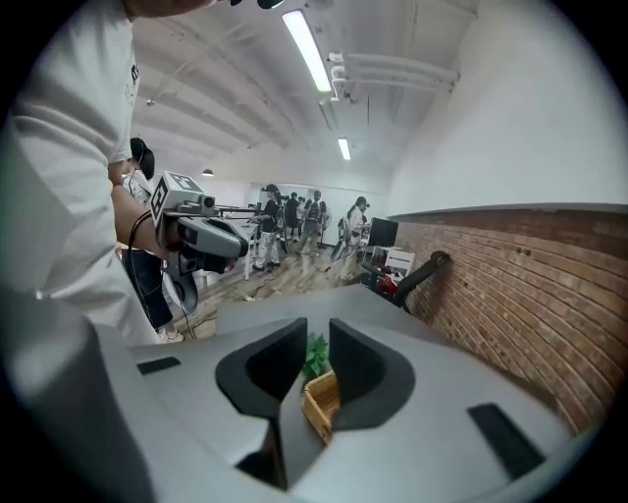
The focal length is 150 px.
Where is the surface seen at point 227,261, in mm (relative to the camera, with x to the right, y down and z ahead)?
(-142, 24, 211)

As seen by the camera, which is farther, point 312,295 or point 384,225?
point 384,225

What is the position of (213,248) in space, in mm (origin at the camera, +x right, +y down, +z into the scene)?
(-132, 2, 165)

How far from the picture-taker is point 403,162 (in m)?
2.93

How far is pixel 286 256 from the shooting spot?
3796mm

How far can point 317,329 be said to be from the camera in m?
0.50

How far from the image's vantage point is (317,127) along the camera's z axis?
3265mm

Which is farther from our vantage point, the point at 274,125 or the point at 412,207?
the point at 274,125

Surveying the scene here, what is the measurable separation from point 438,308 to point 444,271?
1.231ft

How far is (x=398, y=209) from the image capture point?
3.02 m

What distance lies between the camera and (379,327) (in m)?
0.54

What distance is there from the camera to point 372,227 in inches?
92.67

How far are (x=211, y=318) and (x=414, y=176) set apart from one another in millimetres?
3563

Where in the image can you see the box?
[324, 402]

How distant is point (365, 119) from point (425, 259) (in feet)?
9.20

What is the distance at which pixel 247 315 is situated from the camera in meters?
0.51

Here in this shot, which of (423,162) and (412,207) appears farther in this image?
(412,207)

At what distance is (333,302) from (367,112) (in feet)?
10.47
